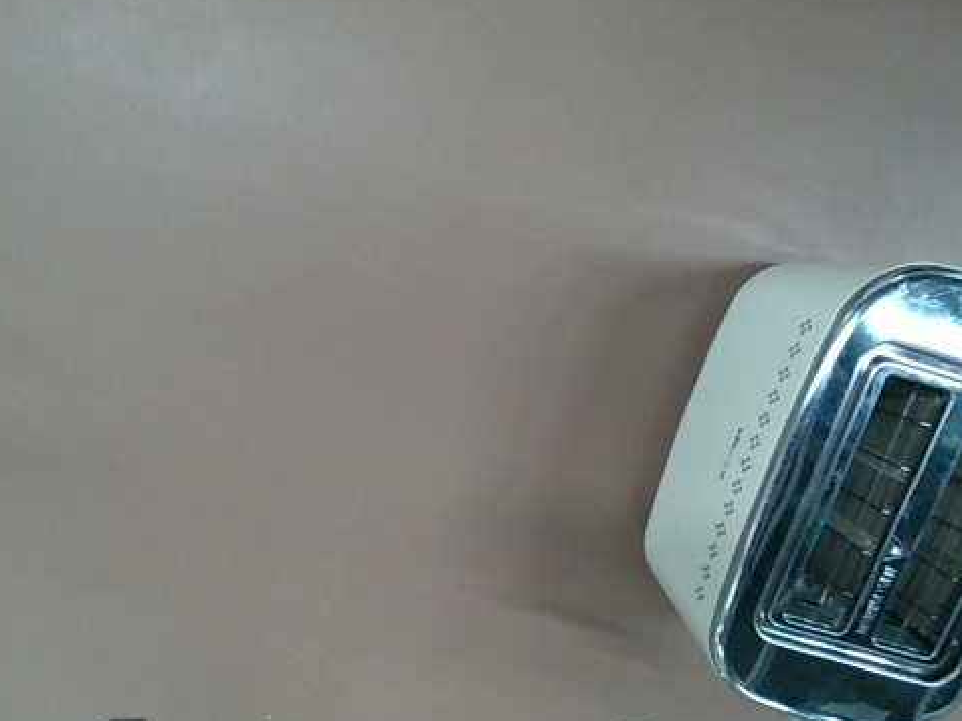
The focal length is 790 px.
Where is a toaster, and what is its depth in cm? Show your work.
Location: (866, 489)
Edge pixels: (776, 708), (952, 267)
Size in pixels = sqrt((952 - 776)^2 + (708 - 267)^2) = 475 px
Physical size: about 24.5 cm
Distance = focal length * physical size / size in pixels = 790 * 24.5 / 475 = 40.7 cm
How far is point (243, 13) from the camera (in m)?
0.508
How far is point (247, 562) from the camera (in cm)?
60.0
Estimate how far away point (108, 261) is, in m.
0.546
